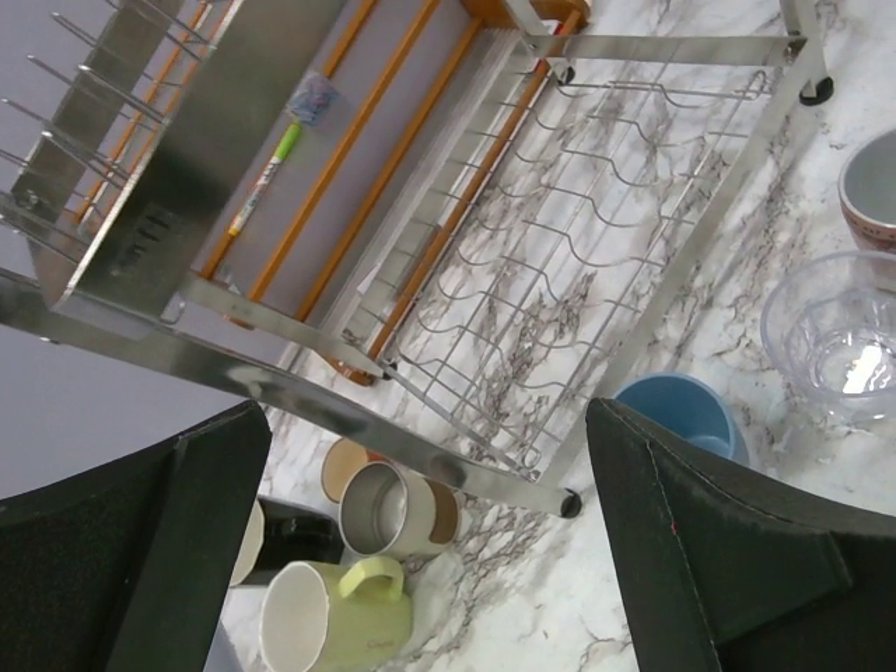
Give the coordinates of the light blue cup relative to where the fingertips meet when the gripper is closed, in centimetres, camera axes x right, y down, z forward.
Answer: [14.4, 1.6, 19.0]
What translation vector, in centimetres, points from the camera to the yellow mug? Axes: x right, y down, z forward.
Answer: [-8.9, 19.9, 39.8]
